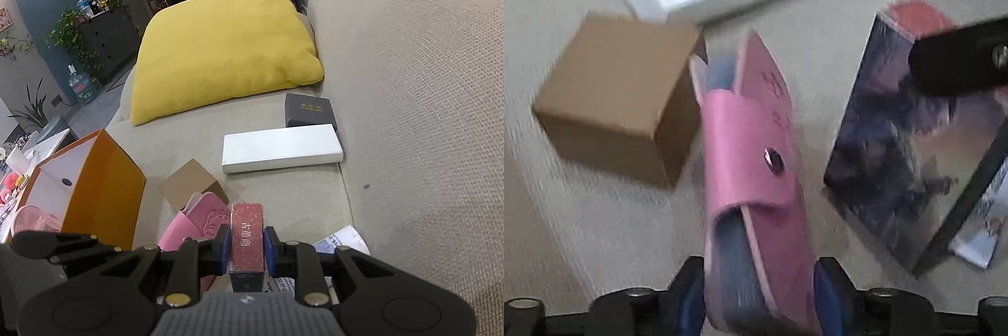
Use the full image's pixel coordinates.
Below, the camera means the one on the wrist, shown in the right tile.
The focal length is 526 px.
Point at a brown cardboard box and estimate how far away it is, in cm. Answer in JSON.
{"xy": [616, 99], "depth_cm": 19.0}
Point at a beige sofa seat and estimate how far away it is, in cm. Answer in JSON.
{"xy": [518, 183], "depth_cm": 22.1}
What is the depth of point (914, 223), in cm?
18.0
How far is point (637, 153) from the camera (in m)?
0.195
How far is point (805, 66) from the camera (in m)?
0.249
